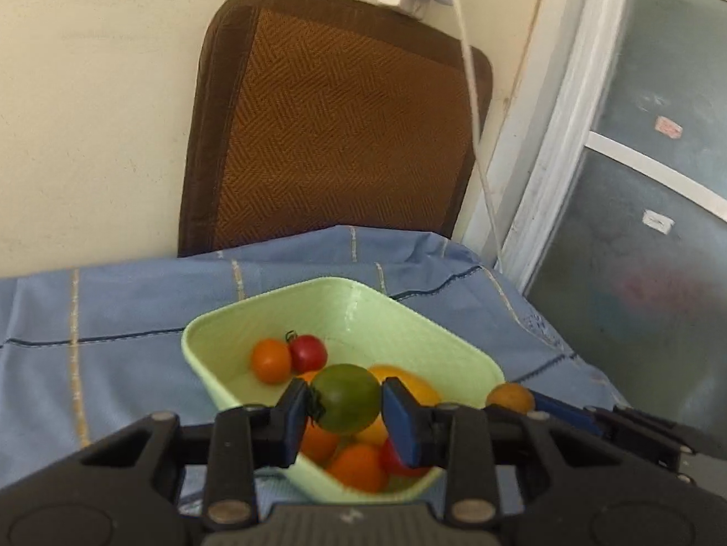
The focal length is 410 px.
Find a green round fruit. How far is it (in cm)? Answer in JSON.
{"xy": [345, 399], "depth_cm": 14.6}
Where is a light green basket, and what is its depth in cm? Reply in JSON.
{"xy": [363, 327], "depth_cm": 34.4}
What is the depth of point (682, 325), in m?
0.39
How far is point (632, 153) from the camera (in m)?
0.41
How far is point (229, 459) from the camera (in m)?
0.08
